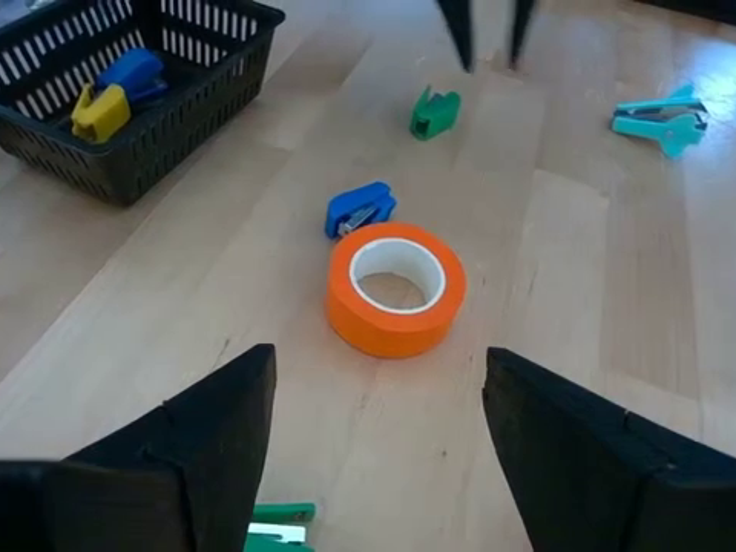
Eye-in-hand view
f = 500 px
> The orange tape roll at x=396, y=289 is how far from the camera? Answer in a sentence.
The depth is 25 cm.
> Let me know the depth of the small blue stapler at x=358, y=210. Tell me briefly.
Close to 26 cm.
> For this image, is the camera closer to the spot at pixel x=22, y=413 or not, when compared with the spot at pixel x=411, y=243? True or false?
true
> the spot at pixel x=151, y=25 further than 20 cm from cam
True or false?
true
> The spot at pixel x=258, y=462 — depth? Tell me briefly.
Maybe 9 cm.
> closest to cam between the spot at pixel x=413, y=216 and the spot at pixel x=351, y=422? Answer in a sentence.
The spot at pixel x=351, y=422 is closer to the camera.
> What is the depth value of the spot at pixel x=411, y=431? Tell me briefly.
Maybe 21 cm.
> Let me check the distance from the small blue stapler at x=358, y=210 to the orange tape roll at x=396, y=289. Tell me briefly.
5 cm
